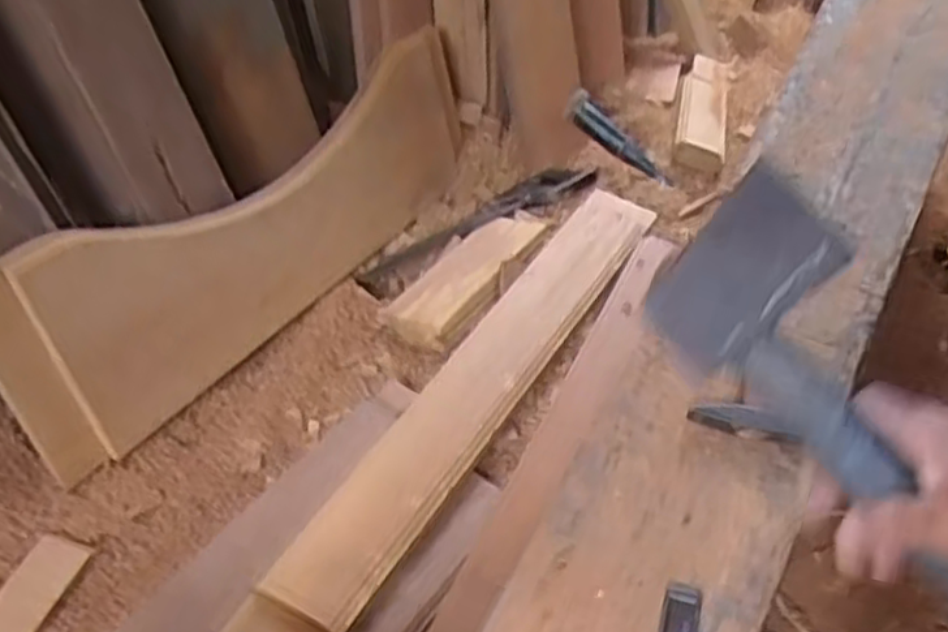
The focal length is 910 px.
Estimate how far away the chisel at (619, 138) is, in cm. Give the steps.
Opposite edges: (574, 94), (667, 185)
Real span ~ 17.5 cm
Span in the image = sqrt((667 - 574)**2 + (185 - 94)**2) = 130 px
Depth = focal length * real span / span in the image = 910 * 17.5 / 130 = 122.5 cm
